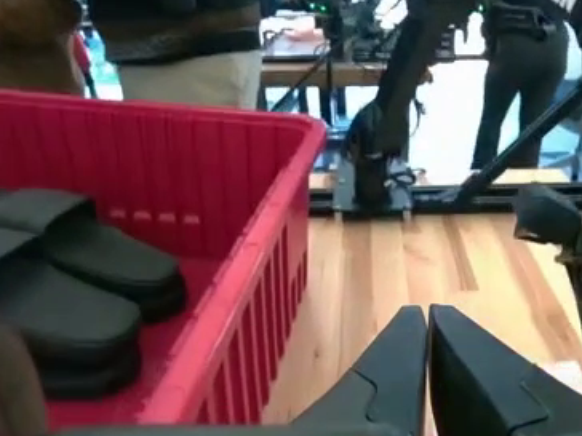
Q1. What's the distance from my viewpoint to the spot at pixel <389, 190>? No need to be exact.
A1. 84 centimetres

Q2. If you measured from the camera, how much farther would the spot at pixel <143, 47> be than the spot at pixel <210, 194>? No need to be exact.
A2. 46 centimetres

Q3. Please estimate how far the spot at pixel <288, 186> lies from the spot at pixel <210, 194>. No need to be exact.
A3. 25 centimetres

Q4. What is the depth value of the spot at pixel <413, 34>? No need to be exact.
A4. 61 centimetres

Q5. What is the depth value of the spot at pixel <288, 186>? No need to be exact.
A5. 44 centimetres

